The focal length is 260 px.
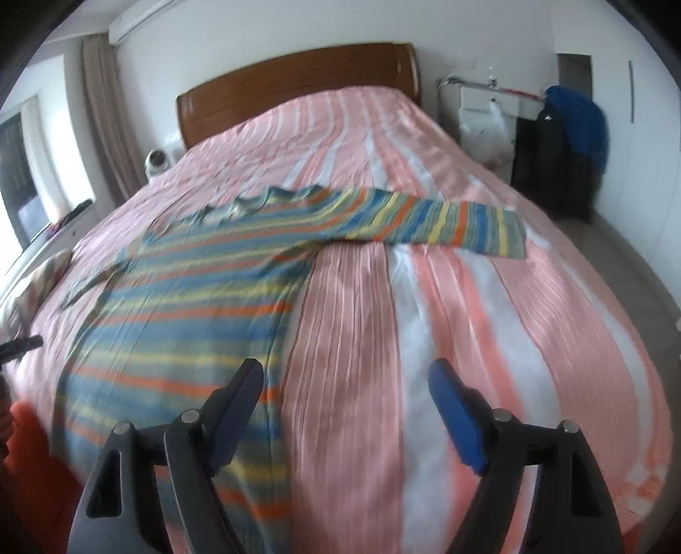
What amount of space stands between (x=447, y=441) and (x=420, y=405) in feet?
0.102

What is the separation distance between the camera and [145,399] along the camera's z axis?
0.169m

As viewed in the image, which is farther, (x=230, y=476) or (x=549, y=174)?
(x=549, y=174)

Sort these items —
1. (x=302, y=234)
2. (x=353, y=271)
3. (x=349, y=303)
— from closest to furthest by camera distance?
(x=349, y=303), (x=353, y=271), (x=302, y=234)

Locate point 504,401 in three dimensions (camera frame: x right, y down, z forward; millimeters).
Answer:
(104, 69, 137)

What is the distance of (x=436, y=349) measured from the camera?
18.3 cm

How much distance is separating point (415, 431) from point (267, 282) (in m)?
0.190

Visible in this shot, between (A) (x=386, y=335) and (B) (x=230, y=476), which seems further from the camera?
(A) (x=386, y=335)

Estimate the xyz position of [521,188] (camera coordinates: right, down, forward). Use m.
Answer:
(1.186, -0.714, 1.362)

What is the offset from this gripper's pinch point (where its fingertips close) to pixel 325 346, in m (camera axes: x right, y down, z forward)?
(-0.015, 0.003, 0.069)

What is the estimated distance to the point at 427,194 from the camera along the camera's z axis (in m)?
0.369

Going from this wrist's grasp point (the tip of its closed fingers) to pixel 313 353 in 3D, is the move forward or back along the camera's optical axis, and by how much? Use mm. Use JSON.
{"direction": "forward", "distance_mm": 64}

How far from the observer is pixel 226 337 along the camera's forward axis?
20.7cm

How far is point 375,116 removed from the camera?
3.748 feet

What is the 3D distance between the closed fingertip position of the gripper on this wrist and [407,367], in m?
0.065

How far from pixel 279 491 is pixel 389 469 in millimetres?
67

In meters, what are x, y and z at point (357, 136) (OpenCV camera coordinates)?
(0.049, -0.578, 0.834)

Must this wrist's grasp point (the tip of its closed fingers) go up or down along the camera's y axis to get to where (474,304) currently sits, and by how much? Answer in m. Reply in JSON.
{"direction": "up", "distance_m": 0.028}

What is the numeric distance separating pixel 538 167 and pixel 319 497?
6.030 feet

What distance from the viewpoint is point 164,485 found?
116 mm

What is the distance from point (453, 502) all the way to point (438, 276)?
0.192 metres

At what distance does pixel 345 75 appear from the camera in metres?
1.252

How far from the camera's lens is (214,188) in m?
0.607

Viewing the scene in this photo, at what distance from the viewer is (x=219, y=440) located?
63mm

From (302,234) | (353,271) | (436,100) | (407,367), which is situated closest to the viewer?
(407,367)

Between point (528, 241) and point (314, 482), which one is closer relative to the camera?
point (314, 482)

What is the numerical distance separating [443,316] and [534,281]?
109 mm
